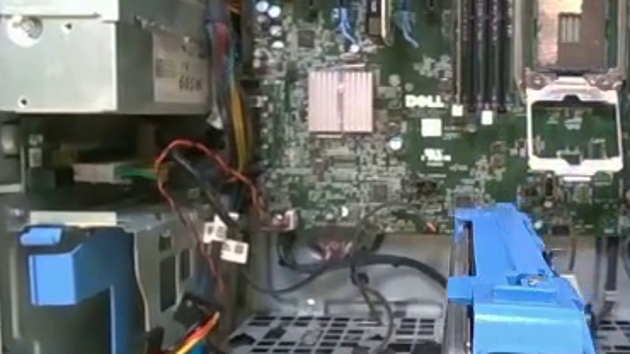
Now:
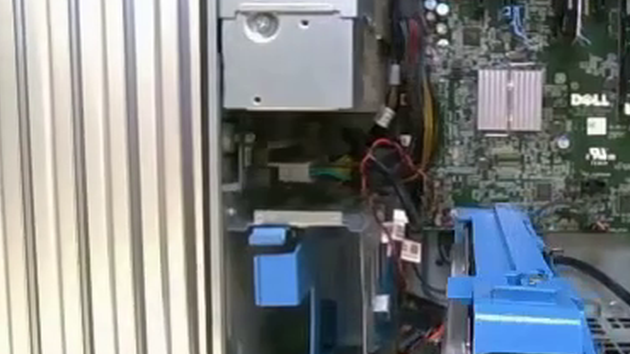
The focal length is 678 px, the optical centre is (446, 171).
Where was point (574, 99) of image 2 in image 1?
[409, 100]
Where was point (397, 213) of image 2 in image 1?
[216, 214]
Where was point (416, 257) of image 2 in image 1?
[241, 258]
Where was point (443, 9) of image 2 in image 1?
[275, 11]
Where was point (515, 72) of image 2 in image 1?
[346, 74]
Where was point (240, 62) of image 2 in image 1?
[6, 64]
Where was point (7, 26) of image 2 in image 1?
out of view
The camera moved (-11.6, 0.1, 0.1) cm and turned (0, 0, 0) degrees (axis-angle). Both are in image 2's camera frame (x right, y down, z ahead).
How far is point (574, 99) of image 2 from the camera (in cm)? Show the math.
In image 1: (409, 100)
Lens distortion: small
Without the rotation = (409, 100) rotated by (0, 0, 0) degrees = (409, 100)
Shift in x = 409 - 574 = -165 px
Pixels from centre = 409 - 446 = -37 px
Depth = (focal length * move right - pixels from centre * move ahead) / shift = (678 * (-11.6) - (-37) * 0.1) / (-165) = (-7864.8 - (-3.7)) / (-165) = -7861.1 / (-165) = 47.6 cm
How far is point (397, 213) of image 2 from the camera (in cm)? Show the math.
In image 1: (216, 214)
Lens distortion: small
Without the rotation = (216, 214) rotated by (0, 0, 0) degrees = (216, 214)
Shift in x = 216 - 397 = -181 px
Pixels from centre = 216 - 446 = -230 px
Depth = (focal length * move right - pixels from centre * move ahead) / shift = (678 * (-11.6) - (-230) * 0.1) / (-181) = (-7864.8 - (-23)) / (-181) = -7841.8 / (-181) = 43.3 cm
